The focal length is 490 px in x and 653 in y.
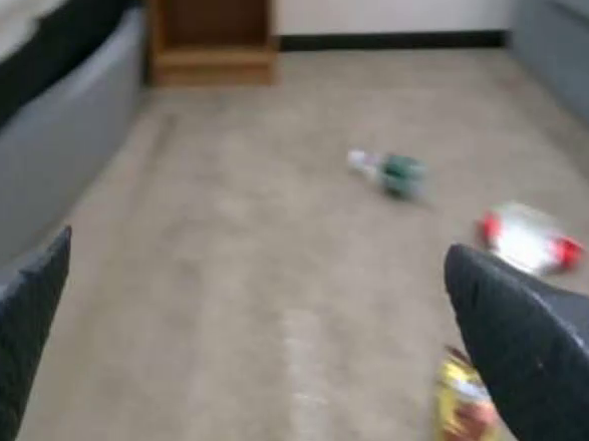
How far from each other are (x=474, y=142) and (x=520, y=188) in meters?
0.200

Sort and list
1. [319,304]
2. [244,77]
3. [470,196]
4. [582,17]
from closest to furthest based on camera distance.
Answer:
[319,304]
[470,196]
[582,17]
[244,77]

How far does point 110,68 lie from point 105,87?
4.4 cm

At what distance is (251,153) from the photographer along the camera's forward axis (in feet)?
3.966

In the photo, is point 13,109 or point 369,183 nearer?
point 13,109

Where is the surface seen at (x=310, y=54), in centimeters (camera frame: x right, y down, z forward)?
(5.2, -45.3, 184.8)

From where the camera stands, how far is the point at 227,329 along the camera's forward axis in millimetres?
746

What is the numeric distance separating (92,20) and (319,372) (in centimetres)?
88.0

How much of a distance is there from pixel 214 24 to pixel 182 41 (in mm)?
164

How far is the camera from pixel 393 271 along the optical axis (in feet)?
2.884

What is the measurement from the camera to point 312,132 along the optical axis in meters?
1.320

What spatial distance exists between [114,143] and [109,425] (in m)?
0.695

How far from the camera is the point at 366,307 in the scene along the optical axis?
2.631 ft

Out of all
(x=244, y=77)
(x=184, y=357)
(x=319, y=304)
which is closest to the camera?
(x=184, y=357)

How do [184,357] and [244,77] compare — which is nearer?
[184,357]

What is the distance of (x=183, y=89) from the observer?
1.551 m

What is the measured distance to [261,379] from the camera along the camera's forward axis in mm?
675

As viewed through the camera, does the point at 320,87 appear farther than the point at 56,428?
Yes

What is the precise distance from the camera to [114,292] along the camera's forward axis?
0.796 m

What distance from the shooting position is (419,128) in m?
1.352

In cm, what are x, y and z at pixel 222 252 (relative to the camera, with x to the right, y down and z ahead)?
(-13.5, 4.4, 89.7)

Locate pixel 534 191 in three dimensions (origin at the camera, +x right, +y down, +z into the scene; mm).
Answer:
(492, -42, 1105)

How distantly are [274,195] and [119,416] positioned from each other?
1.770 feet
